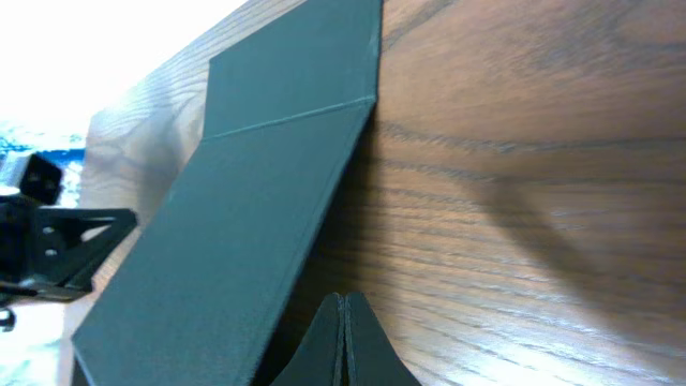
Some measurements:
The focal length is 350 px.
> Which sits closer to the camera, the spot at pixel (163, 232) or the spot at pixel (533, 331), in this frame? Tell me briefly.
Should be the spot at pixel (533, 331).
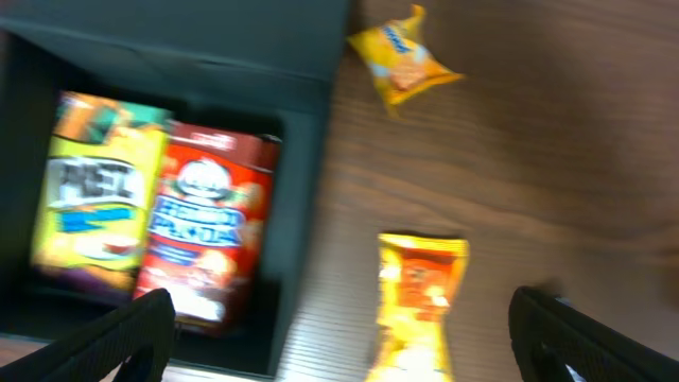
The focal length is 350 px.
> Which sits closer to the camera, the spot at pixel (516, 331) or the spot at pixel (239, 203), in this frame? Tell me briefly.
Should be the spot at pixel (516, 331).
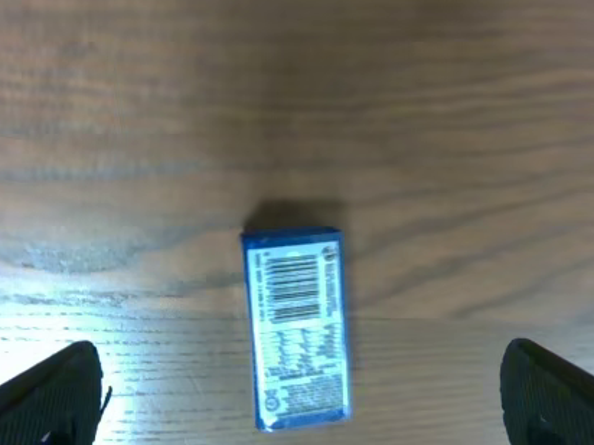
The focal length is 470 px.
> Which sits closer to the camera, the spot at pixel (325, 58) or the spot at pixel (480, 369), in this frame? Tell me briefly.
Should be the spot at pixel (325, 58).
